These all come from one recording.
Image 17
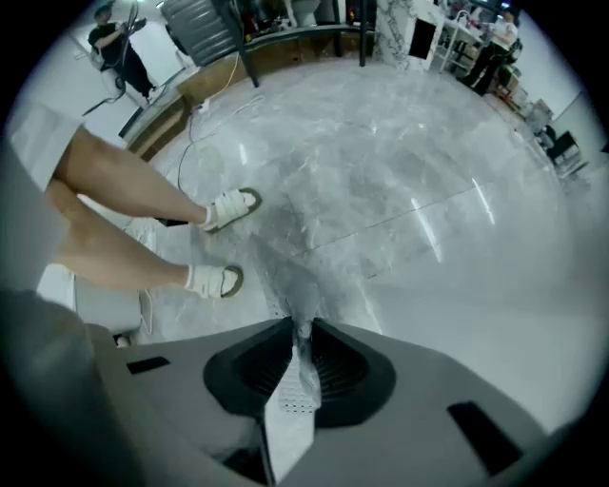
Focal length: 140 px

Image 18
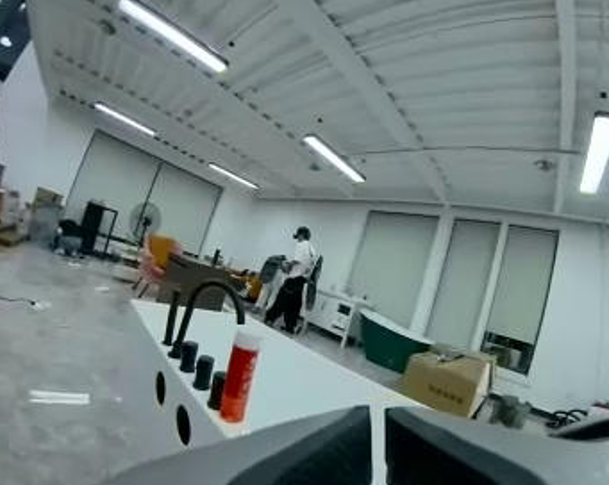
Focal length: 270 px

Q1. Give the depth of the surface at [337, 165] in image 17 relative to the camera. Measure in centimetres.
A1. 49.5cm

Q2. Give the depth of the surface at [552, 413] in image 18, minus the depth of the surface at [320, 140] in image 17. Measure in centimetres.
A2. 148.6cm

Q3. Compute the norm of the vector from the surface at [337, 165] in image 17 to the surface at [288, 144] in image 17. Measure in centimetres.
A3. 24.2cm

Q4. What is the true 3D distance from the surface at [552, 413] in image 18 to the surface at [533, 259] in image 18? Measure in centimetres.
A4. 217.6cm

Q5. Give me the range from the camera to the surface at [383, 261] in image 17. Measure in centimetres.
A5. 42.4cm

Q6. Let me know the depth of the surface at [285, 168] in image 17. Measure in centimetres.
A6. 51.8cm

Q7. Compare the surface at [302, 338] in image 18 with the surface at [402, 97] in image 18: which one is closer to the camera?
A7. the surface at [402, 97] in image 18

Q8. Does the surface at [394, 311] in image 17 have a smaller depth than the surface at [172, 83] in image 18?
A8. yes

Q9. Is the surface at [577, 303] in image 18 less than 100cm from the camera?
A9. no

